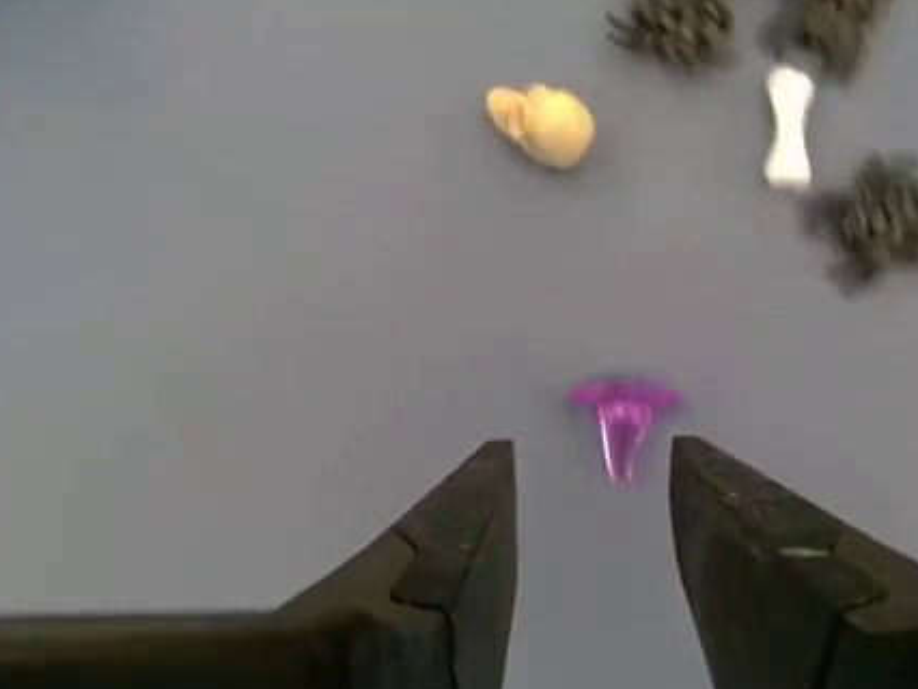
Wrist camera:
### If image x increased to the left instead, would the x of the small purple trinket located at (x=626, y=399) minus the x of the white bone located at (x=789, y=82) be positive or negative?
positive

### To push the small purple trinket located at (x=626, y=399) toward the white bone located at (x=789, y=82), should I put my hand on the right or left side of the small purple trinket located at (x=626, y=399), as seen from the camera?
left

